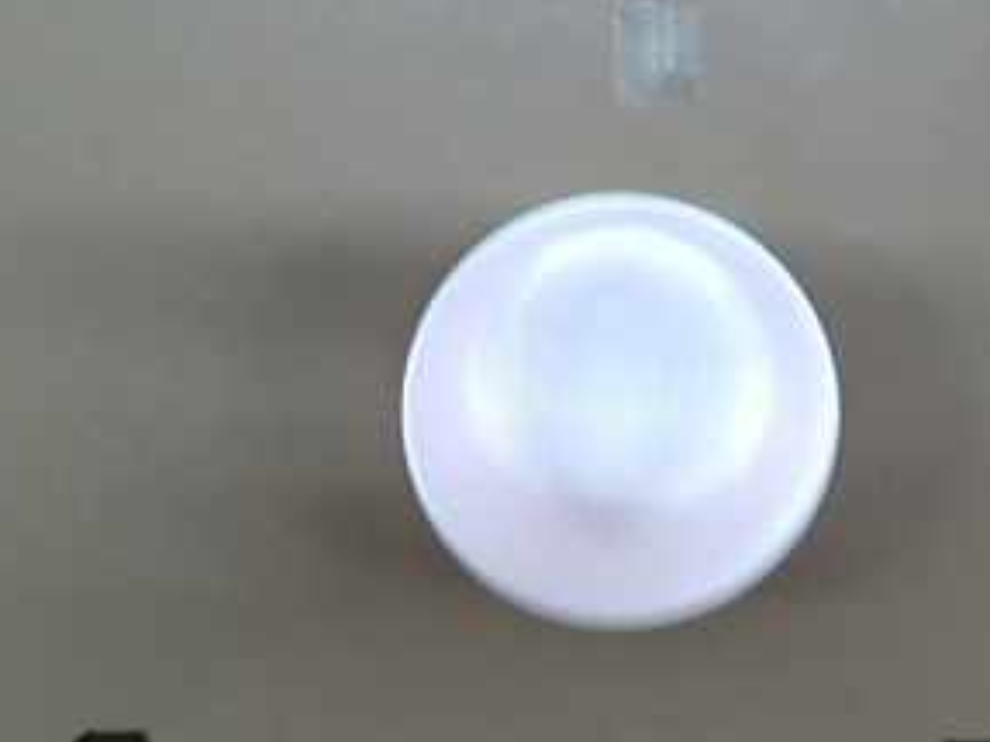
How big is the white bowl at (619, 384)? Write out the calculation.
Physical span ≈ 12.1 cm
Opposite edges: (405, 410), (839, 410)
Span in the image = 839 − 405 = 434 px
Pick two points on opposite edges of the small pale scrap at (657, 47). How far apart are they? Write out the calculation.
Physical span ≈ 3.0 cm
Opposite edges: (657, 1), (657, 105)
Span in the image = 105 − 1 = 104 px
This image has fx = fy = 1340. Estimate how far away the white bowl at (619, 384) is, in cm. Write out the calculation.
Distance = focal length × physical span ÷ span in the image = 1340 × 12.1 ÷ 434 = 37.4 cm
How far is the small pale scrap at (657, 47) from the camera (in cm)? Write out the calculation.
Distance = focal length × physical span ÷ span in the image = 1340 × 3.0 ÷ 104 = 38.7 cm
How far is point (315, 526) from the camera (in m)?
0.410
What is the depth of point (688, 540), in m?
0.396
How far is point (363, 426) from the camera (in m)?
0.406
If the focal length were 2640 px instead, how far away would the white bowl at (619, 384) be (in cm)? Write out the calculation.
Distance = focal length × physical span ÷ span in the image = 2640 × 12.1 ÷ 434 = 73.6 cm
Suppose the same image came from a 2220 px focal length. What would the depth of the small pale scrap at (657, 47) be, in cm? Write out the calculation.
Distance = focal length × physical span ÷ span in the image = 2220 × 3.0 ÷ 104 = 64.0 cm
